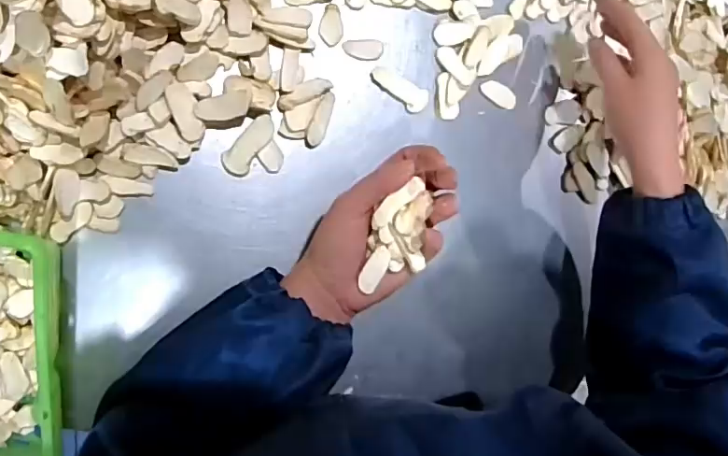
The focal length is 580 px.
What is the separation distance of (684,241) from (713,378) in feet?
0.370

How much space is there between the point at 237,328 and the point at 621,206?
0.281 m

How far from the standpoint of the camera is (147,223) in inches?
15.57

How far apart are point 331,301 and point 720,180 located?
0.416 m

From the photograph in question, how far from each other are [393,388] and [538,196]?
0.202 meters

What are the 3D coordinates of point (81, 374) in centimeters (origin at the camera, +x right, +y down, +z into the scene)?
(-21.2, 11.4, 38.9)

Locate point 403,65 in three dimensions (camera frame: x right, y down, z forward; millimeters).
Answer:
(32, -127, 438)

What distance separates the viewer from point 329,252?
379 mm

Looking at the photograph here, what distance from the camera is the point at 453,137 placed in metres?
0.454

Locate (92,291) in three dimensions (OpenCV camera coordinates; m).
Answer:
(-0.199, 0.049, 0.389)

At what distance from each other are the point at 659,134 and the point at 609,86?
50 mm

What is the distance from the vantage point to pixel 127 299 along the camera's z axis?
1.294ft

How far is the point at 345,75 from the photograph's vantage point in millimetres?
426

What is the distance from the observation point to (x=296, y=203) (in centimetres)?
42.1

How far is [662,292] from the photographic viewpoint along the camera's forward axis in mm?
362

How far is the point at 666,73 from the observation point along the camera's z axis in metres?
0.360

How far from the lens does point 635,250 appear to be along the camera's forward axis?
373mm
